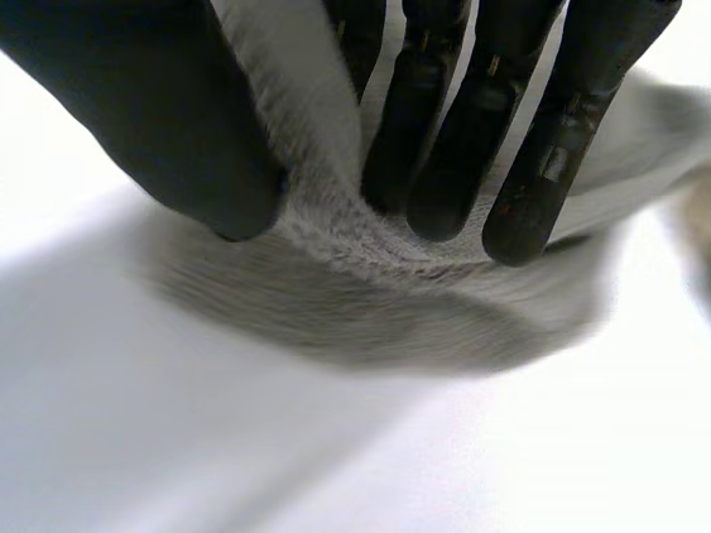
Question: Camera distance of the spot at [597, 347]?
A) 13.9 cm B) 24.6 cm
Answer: B

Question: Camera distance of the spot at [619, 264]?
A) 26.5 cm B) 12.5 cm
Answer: A

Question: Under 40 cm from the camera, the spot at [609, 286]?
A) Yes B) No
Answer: A

